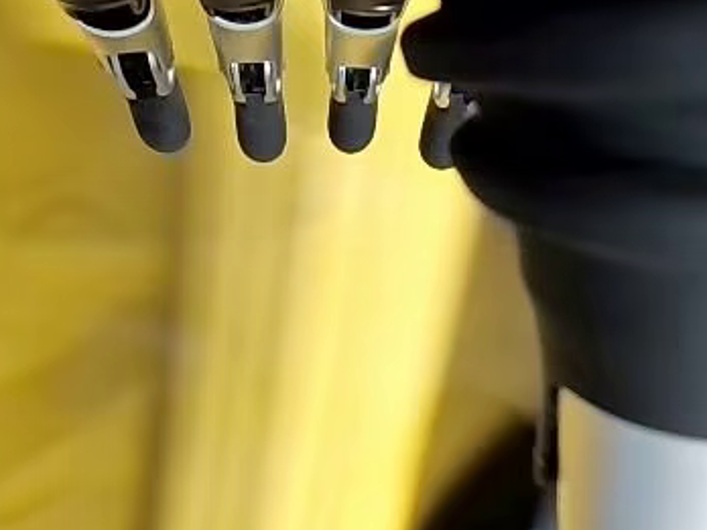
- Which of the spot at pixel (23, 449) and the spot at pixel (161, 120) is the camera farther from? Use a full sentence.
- Comparing the spot at pixel (161, 120) and the spot at pixel (23, 449), the more distant object is the spot at pixel (23, 449).
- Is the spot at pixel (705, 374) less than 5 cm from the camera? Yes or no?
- No.
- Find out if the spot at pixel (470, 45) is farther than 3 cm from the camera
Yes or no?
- Yes.
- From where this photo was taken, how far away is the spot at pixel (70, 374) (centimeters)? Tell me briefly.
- The depth of the spot at pixel (70, 374) is 52.8 cm.
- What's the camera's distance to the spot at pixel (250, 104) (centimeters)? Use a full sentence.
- Relative to the camera, the spot at pixel (250, 104) sits at a depth of 18.5 cm.
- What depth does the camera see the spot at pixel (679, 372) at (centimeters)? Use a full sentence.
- Along the camera's viewing axis, the spot at pixel (679, 372) is 7.2 cm out.
